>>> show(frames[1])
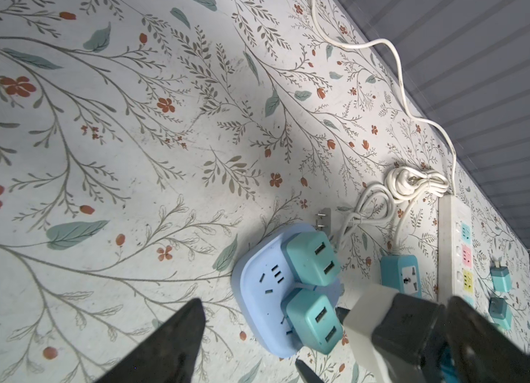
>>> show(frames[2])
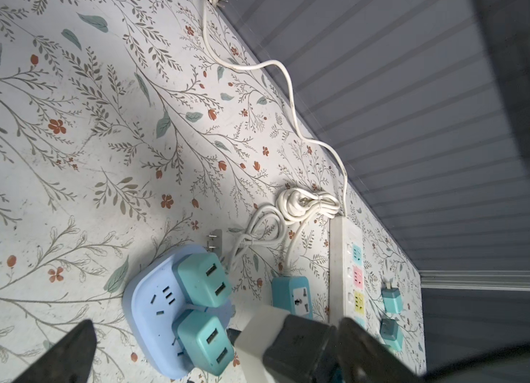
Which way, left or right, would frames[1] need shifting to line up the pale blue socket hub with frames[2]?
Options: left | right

left

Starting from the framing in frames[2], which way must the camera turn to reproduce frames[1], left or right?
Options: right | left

left

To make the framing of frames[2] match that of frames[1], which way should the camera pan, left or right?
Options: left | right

left

